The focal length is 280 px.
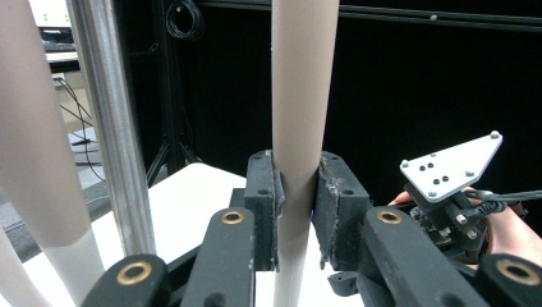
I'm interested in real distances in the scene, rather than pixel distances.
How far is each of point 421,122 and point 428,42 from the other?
0.269 metres

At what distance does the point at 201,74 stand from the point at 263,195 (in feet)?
4.508

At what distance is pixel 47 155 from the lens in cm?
7.2

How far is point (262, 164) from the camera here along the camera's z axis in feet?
0.327

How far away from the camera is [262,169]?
3.72 inches

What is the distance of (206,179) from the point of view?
0.621 meters

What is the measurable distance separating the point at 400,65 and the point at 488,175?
1.634ft

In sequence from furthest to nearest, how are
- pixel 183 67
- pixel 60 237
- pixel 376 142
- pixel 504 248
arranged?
pixel 183 67 > pixel 376 142 > pixel 504 248 > pixel 60 237

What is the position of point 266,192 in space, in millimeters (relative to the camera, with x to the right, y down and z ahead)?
(-1, 11, 81)

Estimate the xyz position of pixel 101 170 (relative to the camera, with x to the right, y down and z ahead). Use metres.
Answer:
(-1.066, 0.107, 1.741)

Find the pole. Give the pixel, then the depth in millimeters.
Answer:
(115, 128), 119 millimeters

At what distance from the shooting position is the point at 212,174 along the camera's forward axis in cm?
64.1

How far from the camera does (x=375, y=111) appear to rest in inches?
41.92

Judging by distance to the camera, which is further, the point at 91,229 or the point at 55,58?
the point at 55,58

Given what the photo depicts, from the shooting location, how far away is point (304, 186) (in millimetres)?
99

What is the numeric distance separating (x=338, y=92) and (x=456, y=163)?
928 mm

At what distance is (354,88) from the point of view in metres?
1.070

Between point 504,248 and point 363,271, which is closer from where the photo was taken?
point 363,271
